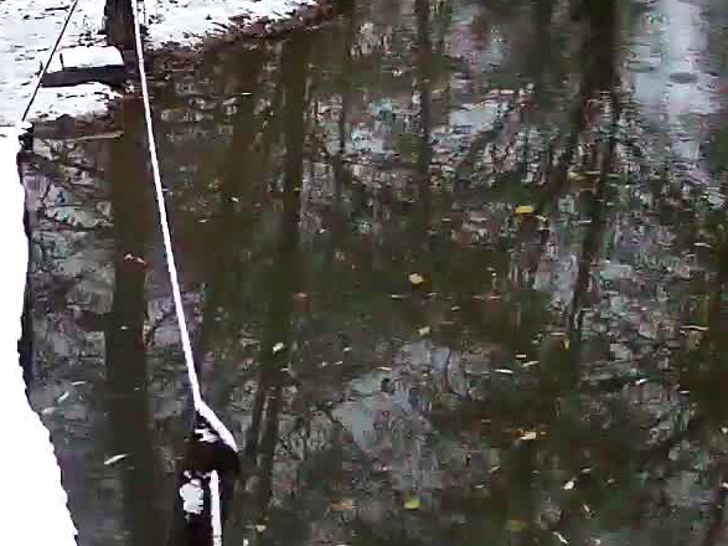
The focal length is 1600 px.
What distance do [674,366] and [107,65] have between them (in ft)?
11.9

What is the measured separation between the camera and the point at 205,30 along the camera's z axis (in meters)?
11.7

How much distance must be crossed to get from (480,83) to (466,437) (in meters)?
4.92

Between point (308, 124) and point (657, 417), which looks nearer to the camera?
point (657, 417)

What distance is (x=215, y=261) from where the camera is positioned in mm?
8152

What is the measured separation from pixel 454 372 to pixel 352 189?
2.31m

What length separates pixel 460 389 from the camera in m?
7.07

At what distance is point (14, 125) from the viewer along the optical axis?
9402 millimetres

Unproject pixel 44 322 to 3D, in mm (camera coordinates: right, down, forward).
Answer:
(-1488, 228, 7309)

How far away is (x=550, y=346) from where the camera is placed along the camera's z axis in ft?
24.6

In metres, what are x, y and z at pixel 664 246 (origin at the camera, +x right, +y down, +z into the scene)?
(1.59, -0.15, 8.77)

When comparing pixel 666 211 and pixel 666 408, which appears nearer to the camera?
pixel 666 408

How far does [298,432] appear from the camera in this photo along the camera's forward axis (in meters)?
6.63

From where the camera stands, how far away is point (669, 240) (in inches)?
349

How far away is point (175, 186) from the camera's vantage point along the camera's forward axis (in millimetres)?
9047

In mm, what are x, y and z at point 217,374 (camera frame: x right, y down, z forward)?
(-647, 443, 6983)

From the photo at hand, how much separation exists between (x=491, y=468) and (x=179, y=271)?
222 centimetres

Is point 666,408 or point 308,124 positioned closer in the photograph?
point 666,408

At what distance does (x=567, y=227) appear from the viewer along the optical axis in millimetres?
8877

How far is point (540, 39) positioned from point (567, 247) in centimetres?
407

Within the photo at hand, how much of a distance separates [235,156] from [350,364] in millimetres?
2742
